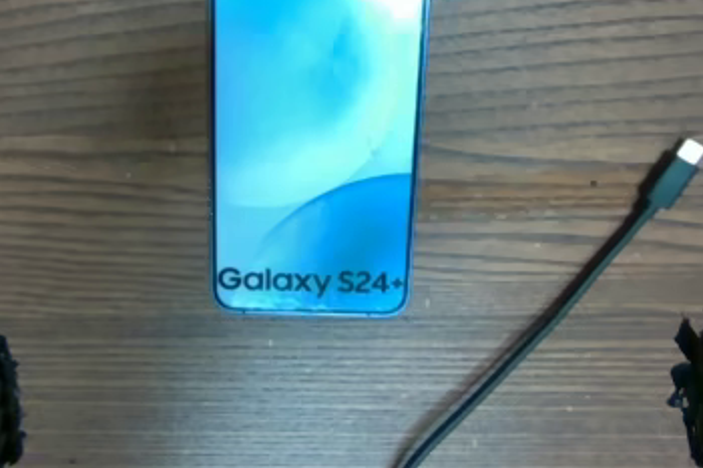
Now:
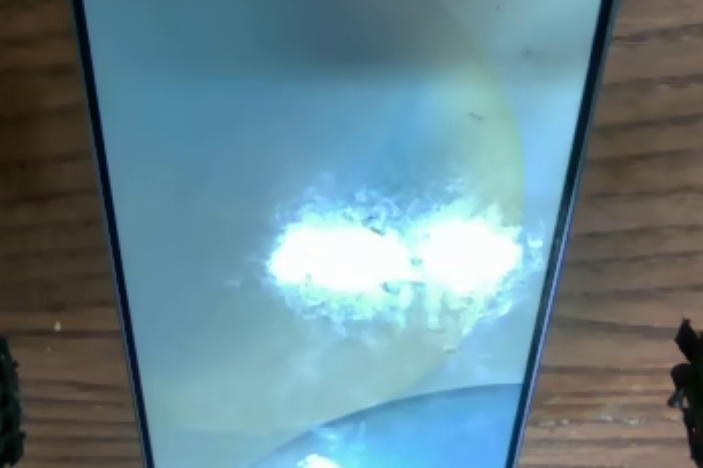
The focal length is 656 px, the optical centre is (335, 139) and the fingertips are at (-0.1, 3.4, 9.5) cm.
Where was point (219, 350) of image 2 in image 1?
[258, 153]
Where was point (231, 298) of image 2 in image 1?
[266, 122]
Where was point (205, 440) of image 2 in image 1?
[247, 212]
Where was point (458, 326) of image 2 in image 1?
[376, 138]
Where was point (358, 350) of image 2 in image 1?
[325, 154]
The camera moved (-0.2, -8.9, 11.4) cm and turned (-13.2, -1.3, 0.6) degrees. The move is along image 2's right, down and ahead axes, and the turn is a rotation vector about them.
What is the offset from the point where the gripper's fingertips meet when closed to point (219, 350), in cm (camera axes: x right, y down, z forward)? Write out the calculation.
Same point in image 1: (258, 153)
Lens distortion: small
With the camera's turn undone = (258, 153) rotated by (13.2, 1.3, -0.6) degrees = (271, 1)
Disparity in y = 1 - 350 = -349 px
Pixels from centre = 1 - 139 = -138 px
Depth = (focal length · move down - pixels from centre · move ahead) / disparity = (656 · (-8.9) - (-138) · 11.4) / (-349) = (-5838.4 - (-1573.2)) / (-349) = -4265.2 / (-349) = 12.2 cm
Right of the camera = (x - centre x) · depth / focal length = (219 - 335) · 12.2 / 656 = -2.2 cm
Down from the camera = (y - centre y) · depth / focal length = (350 - 139) · 12.2 / 656 = 3.9 cm
Offset = (right, down, depth) - fingertips = (-2.2, 3.9, 12.2) - (-0.1, 3.4, 9.5) = (-2.1, 0.5, 2.7) cm
Would closing now pinch that exact spot? no
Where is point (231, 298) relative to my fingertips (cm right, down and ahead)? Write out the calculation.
Same point in image 1: (266, 122)
Lens distortion: small
With the camera's turn undone = (266, 122) rotated by (13.2, 1.3, -0.6) degrees = (278, -32)
Disparity in y = -32 - 298 = -330 px
Pixels from centre = -32 - 139 = -171 px
Depth = (focal length · move down - pixels from centre · move ahead) / disparity = (656 · (-8.9) - (-171) · 11.4) / (-330) = (-5838.4 - (-1949.4)) / (-330) = -3889 / (-330) = 11.8 cm
Right of the camera = (x - centre x) · depth / focal length = (231 - 335) · 11.8 / 656 = -1.9 cm
Down from the camera = (y - centre y) · depth / focal length = (298 - 139) · 11.8 / 656 = 2.9 cm
Offset = (right, down, depth) - fingertips = (-1.9, 2.9, 11.8) - (-0.1, 3.4, 9.5) = (-1.8, -0.5, 2.3) cm
Would closing now pinch that exact spot? no
